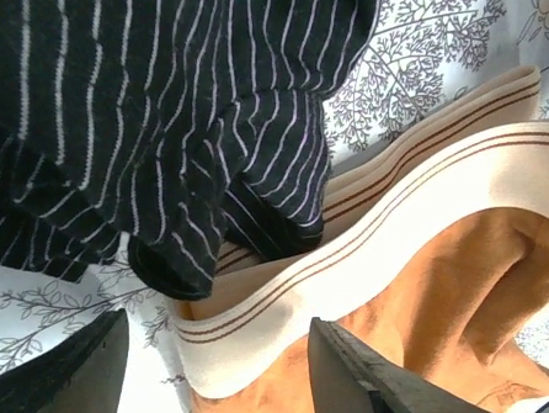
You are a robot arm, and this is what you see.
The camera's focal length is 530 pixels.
The horizontal offset in the image from the tool tip to the black garment @ (59, 105) is 0.019 metres left.
Looking through the camera, the black garment @ (59, 105) is about 0.068 metres away.
